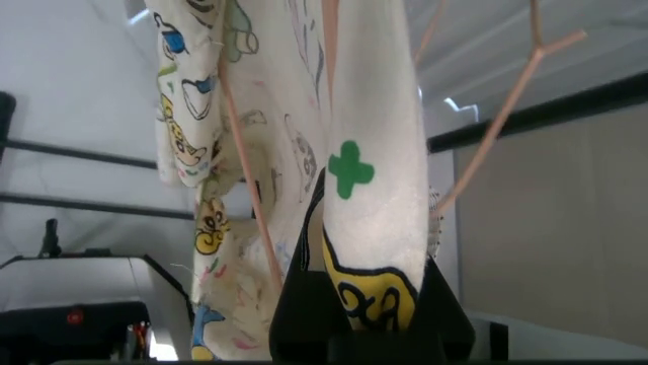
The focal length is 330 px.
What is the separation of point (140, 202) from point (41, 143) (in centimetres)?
29.2

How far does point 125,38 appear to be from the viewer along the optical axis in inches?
39.41

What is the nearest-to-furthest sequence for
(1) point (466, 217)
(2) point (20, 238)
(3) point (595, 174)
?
(2) point (20, 238) < (3) point (595, 174) < (1) point (466, 217)

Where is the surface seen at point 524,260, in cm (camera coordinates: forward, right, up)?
(125.9, 79.1, -30.7)

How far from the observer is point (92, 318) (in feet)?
2.38

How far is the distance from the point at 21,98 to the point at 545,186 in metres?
1.71

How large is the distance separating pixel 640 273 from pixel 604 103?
565 mm

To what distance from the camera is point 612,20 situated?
873 mm

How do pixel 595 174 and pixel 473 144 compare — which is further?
pixel 473 144

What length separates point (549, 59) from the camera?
3.622 ft

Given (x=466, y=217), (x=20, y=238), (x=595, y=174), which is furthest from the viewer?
(x=466, y=217)

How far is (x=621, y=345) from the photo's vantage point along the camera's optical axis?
3.276ft

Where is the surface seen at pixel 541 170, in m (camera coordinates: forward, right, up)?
(1.246, 0.844, 0.037)

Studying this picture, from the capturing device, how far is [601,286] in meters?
1.05

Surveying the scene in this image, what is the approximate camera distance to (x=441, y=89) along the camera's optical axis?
1.37 meters

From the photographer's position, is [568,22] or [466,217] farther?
[466,217]

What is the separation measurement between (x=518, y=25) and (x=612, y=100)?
501 mm

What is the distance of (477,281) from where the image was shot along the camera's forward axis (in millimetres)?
1420

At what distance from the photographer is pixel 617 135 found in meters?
1.06

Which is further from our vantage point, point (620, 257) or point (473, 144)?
point (473, 144)

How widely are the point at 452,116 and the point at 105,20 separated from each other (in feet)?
4.61

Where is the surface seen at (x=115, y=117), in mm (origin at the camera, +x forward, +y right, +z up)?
(973, -604, 188)

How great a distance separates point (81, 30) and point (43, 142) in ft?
1.12
